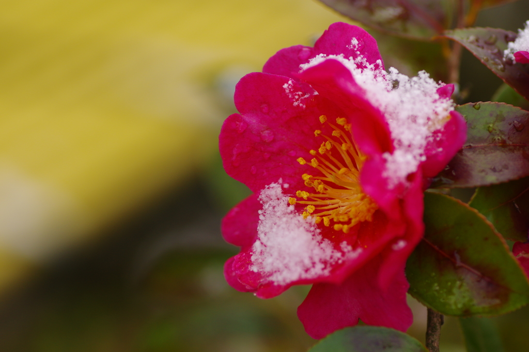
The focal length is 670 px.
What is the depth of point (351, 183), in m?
0.15
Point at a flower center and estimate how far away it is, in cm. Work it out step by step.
Pixel: (336, 181)
Edges: (325, 116), (339, 230)
Size in pixels = √((339 - 325)² + (230 - 116)²) = 115 px
Physical size ≈ 2.5 cm
Depth = focal length × physical size / size in pixels = 670 × 2.5 / 115 = 14.6 cm
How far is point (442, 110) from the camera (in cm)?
12.1
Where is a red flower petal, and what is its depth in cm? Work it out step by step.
Pixel: (356, 304)
Edges: (298, 312), (404, 296)
Size in pixels = √((404 - 298)² + (312 - 296)²) = 107 px
Physical size ≈ 2.1 cm
Depth = focal length × physical size / size in pixels = 670 × 2.1 / 107 = 13.1 cm
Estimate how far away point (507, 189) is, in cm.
13.5
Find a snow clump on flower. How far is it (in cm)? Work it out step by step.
Pixel: (399, 110)
Edges: (353, 43), (424, 158)
Size in pixels = √((424 - 353)² + (158 - 43)²) = 135 px
Physical size ≈ 2.5 cm
Depth = focal length × physical size / size in pixels = 670 × 2.5 / 135 = 12.4 cm
